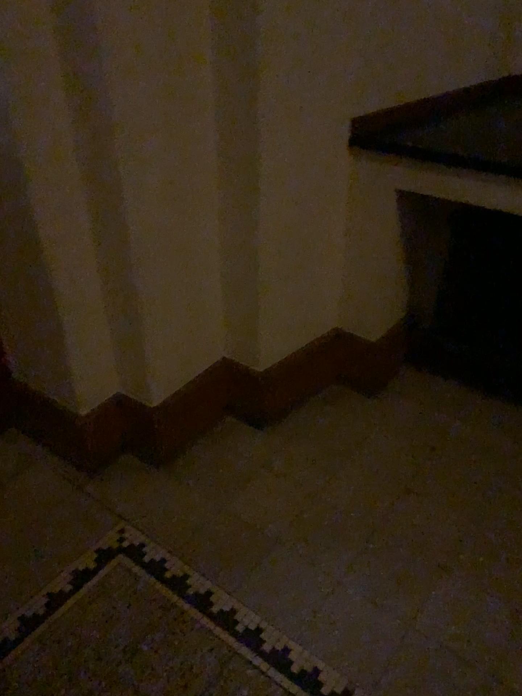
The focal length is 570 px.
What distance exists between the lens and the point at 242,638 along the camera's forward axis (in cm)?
138

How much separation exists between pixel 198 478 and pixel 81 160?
0.99m

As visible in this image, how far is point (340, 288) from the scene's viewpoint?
2039 millimetres

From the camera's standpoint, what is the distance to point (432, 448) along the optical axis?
6.26 feet

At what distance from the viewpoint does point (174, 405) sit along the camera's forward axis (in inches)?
72.1

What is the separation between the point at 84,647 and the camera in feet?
4.45

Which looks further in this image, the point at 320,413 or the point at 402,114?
the point at 320,413

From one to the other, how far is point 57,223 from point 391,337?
123 centimetres

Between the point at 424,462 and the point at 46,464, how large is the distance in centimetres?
122

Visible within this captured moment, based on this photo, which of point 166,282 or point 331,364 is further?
point 331,364

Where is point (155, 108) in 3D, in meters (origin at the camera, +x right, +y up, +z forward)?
(-0.24, 0.54, 1.34)

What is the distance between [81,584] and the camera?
1493 mm

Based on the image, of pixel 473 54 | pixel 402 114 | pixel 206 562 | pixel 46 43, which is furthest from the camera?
pixel 473 54

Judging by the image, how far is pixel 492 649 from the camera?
4.45ft

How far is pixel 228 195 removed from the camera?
1.66m

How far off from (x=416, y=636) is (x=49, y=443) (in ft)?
4.13

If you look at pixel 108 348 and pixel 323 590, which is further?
pixel 108 348

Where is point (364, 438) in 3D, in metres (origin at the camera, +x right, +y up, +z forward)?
(0.36, -0.33, 1.95)

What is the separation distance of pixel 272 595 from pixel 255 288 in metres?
0.86

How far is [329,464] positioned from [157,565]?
2.03ft

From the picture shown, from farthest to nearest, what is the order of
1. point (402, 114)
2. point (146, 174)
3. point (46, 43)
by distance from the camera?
point (402, 114) → point (146, 174) → point (46, 43)

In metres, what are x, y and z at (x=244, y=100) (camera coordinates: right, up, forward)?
(-0.04, 0.61, 1.46)

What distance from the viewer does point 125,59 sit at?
1248 mm
